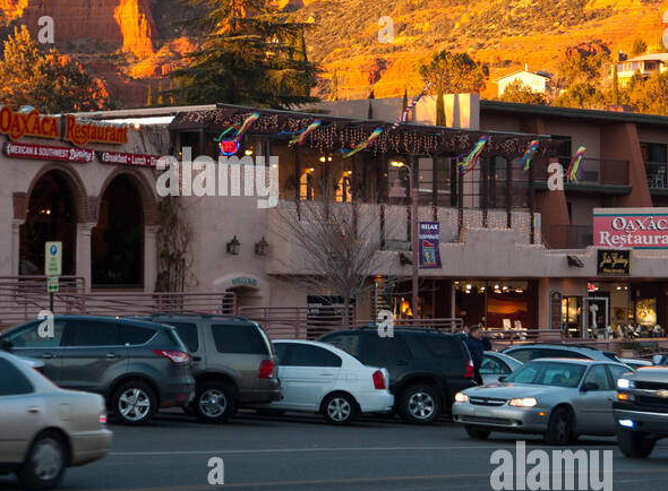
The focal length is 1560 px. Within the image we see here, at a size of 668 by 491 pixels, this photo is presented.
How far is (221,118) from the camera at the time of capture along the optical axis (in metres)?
46.8

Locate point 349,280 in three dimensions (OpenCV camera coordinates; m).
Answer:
(0.45, 1.03, 46.77)

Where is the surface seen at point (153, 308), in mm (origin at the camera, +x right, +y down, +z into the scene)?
(-5102, 1779, 43885)

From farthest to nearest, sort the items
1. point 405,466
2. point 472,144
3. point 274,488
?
point 472,144 → point 405,466 → point 274,488

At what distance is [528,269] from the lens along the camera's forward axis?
55.2 meters

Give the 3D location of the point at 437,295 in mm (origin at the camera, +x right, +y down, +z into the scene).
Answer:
(3682, 1798, 56170)

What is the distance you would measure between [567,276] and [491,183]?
15.8 ft

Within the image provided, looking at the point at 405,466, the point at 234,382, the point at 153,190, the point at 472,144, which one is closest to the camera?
the point at 405,466

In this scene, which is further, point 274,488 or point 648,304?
point 648,304

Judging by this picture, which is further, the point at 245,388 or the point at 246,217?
the point at 246,217

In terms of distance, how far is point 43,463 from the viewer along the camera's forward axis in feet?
50.2

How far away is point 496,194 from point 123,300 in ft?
72.2

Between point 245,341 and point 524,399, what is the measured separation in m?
5.00

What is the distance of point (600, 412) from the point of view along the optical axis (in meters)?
25.8

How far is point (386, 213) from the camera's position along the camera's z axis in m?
50.5

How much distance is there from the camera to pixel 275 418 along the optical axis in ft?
97.7

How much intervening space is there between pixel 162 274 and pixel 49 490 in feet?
97.6

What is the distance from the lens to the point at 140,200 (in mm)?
44823

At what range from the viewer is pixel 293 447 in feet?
72.7

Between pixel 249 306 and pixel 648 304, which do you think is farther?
pixel 648 304

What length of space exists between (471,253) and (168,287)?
12129mm

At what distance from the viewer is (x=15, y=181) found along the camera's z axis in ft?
132

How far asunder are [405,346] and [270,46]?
4999 centimetres
